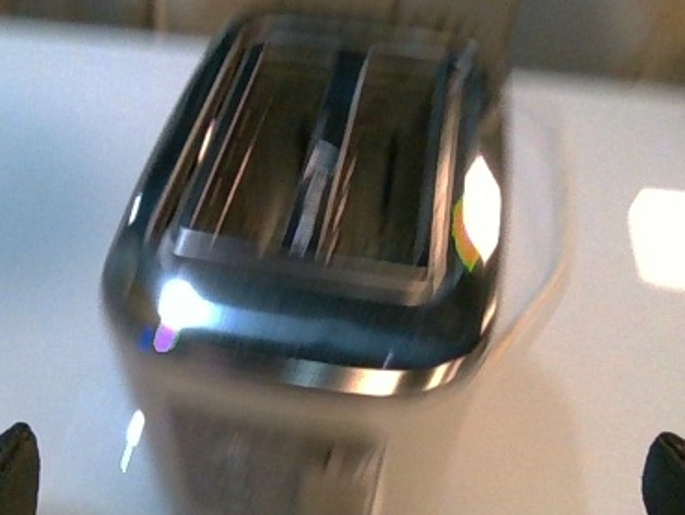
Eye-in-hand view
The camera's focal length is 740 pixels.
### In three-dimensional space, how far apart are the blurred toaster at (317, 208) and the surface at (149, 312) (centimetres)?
approximately 8.0 cm

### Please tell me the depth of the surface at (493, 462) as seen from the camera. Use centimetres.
approximately 43.1 cm

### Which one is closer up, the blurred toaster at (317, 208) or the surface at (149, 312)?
the surface at (149, 312)

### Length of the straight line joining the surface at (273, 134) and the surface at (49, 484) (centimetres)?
approximately 23.0 cm

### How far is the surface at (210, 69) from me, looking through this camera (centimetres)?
approximately 36.3 cm

